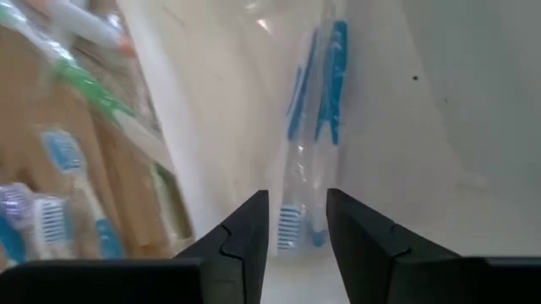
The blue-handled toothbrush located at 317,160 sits 15 cm from the camera.
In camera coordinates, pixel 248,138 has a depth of 16 cm.
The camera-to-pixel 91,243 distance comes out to 18 cm.
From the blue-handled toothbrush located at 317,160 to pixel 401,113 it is 5 cm.
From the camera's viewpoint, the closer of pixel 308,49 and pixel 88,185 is pixel 308,49.
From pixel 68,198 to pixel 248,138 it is 13 cm.
